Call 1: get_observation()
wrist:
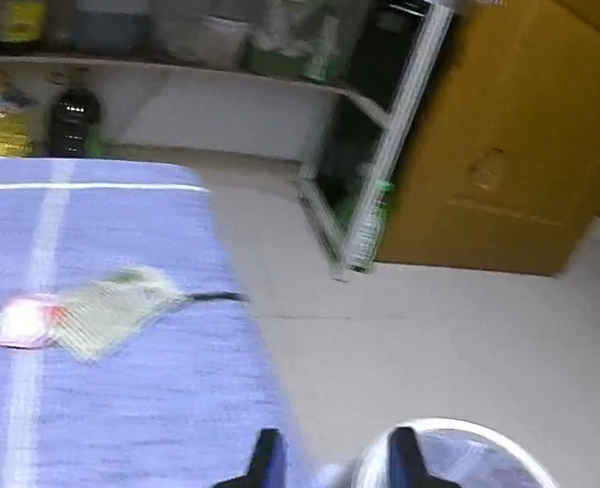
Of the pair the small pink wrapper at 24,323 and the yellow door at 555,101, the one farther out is the yellow door.
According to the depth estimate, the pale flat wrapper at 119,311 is twenty-seven centimetres from the camera.
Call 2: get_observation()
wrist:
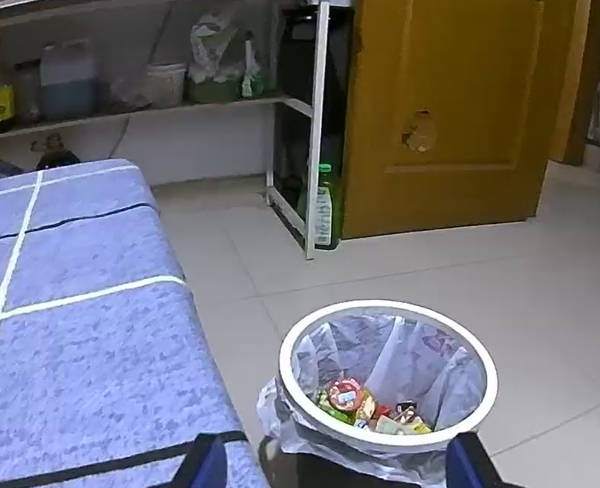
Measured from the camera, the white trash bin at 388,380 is sixty centimetres away.
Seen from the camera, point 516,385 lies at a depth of eighty-three centimetres.
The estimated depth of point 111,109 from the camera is one hundred twenty centimetres.
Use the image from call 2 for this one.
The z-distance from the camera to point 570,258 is one hundred thirty-eight centimetres.
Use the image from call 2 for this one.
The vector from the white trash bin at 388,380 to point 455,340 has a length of eleven centimetres.
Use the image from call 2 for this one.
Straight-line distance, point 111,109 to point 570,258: one hundred forty-nine centimetres.
